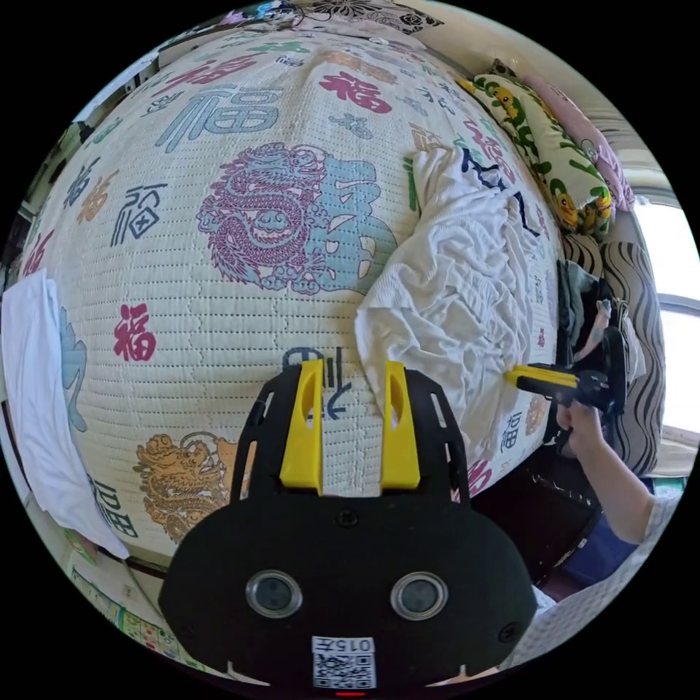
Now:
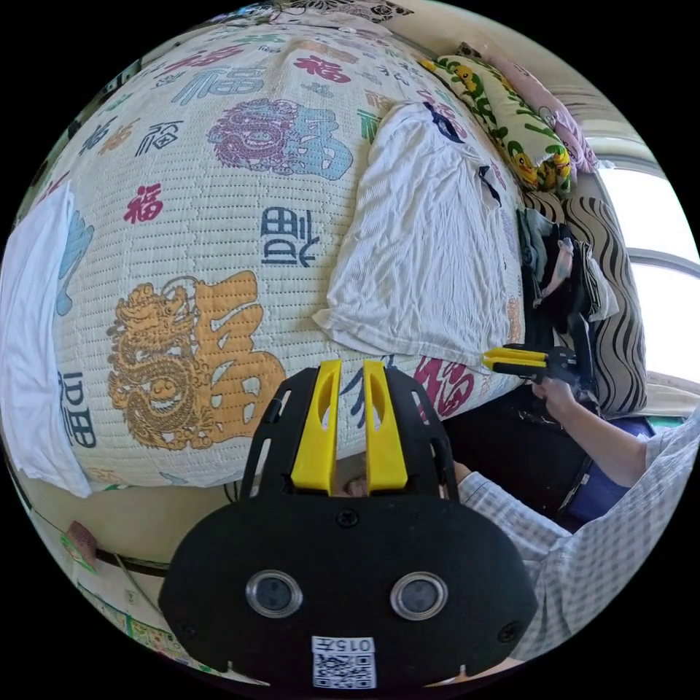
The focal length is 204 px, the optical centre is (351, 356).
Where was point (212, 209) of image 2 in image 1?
[218, 352]
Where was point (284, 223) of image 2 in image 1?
hidden
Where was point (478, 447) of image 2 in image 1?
[487, 507]
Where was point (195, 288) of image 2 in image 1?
[216, 444]
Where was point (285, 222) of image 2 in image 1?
hidden
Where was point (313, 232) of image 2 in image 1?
[345, 378]
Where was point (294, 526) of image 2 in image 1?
on the gripper
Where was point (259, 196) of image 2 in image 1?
[276, 333]
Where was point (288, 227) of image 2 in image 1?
hidden
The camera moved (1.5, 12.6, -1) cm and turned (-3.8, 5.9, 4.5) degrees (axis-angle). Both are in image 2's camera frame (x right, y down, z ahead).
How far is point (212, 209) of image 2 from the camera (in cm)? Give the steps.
Match in image 1: (218, 352)
Lens distortion: too large to triangulate
Depth by eye ~ 12.6 cm
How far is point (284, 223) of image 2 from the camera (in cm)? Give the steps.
Match in image 1: hidden, so can't triangulate
Depth by eye ~ 15.9 cm
